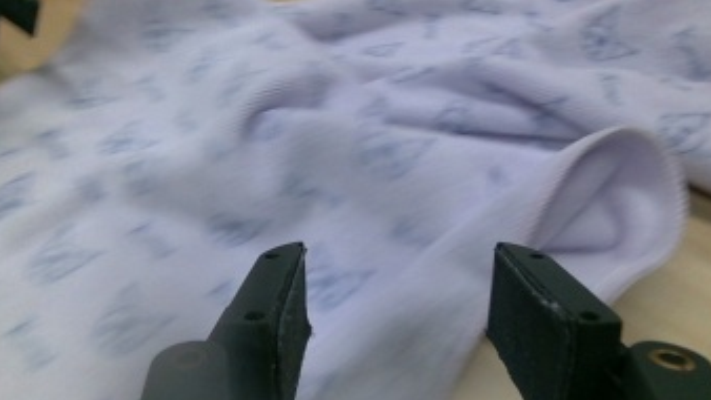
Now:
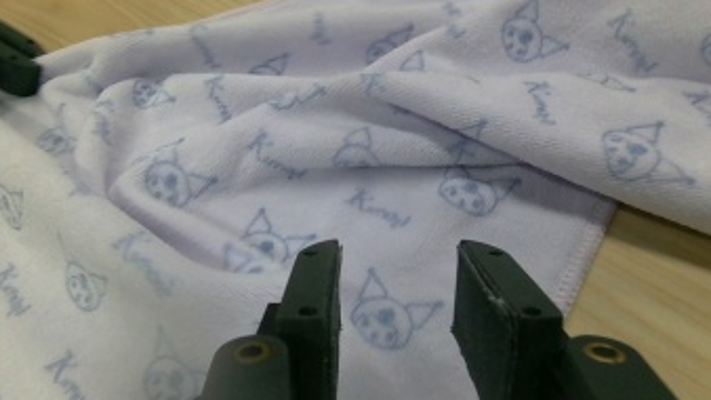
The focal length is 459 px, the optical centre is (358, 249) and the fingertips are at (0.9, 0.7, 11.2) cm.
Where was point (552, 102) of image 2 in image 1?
[619, 89]
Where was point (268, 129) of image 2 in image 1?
[380, 97]
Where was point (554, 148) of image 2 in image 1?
[619, 123]
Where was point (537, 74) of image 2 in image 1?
[609, 70]
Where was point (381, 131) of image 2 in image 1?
[477, 102]
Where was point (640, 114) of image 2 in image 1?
[693, 106]
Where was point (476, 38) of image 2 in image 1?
[561, 35]
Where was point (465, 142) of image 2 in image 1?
[545, 116]
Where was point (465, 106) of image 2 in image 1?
[549, 85]
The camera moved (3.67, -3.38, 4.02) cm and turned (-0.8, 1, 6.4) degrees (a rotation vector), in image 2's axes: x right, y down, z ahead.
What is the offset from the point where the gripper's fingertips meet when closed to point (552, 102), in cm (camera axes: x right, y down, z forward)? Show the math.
Same point in image 1: (619, 89)
Lens distortion: small
Without the rotation = (619, 89) rotated by (0.8, -1, -6.4) degrees = (590, 56)
Shift in y = 56 − 102 = -46 px
Pixels from centre = 56 − 249 = -193 px
Depth = (focal length × move down − pixels from centre × move ahead) / shift = (459 × (-3.38) − (-193) × 4.02) / (-46) = (-1551.42 − (-775.86)) / (-46) = -775.56 / (-46) = 16.9 cm
Right of the camera = (x − centre x) × depth / focal length = (552 − 358) × 16.9 / 459 = 7.1 cm
Down from the camera = (y − centre y) × depth / focal length = (102 − 249) × 16.9 / 459 = -5.4 cm
Offset = (right, down, depth) − fingertips = (7.1, -5.4, 16.9) − (0.9, 0.7, 11.2) = (6.2, -6.1, 5.7) cm
Between the fingers? no
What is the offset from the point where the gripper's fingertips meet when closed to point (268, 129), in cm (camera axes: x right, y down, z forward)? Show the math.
Same point in image 1: (380, 97)
Lens distortion: small
Without the rotation = (380, 97) rotated by (0.8, -1, -6.4) degrees = (355, 89)
Shift in x = 355 − 268 = 87 px
Pixels from centre = 355 − 358 = -3 px
Depth = (focal length × move right − pixels from centre × move ahead) / shift = (459 × 3.67 − (-3) × 4.02) / 87 = (1684.53 − (-12.06)) / 87 = 1696.59 / 87 = 19.5 cm
Right of the camera = (x − centre x) × depth / focal length = (268 − 358) × 19.5 / 459 = -3.8 cm
Down from the camera = (y − centre y) × depth / focal length = (129 − 249) × 19.5 / 459 = -5.1 cm
Offset = (right, down, depth) − fingertips = (-3.8, -5.1, 19.5) − (0.9, 0.7, 11.2) = (-4.7, -5.8, 8.3) cm
Between the fingers? no
